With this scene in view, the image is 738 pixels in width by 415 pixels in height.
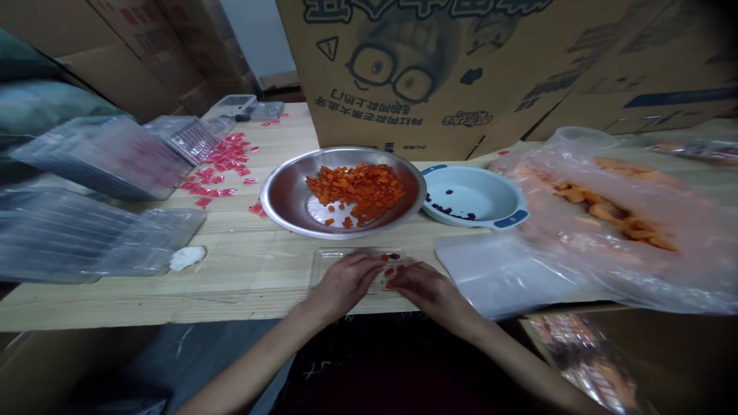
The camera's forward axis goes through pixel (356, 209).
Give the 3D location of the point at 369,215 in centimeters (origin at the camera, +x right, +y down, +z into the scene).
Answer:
(3.4, 2.1, 47.1)

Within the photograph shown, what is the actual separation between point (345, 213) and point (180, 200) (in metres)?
0.497

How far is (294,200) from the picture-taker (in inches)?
18.37

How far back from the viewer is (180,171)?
600mm

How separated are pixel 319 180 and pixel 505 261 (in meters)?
0.526

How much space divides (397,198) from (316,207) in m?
0.215

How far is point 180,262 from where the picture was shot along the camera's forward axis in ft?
1.301

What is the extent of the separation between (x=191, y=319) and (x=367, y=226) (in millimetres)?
403

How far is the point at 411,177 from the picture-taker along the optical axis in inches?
17.21

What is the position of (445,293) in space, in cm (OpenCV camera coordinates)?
(12.5, 15.8, 25.7)

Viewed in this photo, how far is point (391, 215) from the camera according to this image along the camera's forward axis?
44.3cm

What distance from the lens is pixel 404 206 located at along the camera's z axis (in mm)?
444

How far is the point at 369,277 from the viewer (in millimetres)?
292

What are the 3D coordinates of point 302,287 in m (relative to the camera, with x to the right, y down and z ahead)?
(-0.106, 0.206, 0.362)

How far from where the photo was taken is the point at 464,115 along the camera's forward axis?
0.445m

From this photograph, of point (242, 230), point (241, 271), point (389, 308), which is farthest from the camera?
point (242, 230)

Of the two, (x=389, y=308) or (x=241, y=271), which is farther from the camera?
(x=241, y=271)

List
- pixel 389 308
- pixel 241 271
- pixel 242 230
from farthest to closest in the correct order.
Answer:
pixel 242 230 → pixel 241 271 → pixel 389 308

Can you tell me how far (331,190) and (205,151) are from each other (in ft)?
1.861

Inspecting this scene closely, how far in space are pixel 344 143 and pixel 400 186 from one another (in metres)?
0.246

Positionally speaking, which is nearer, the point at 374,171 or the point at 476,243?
the point at 476,243

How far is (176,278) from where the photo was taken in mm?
384
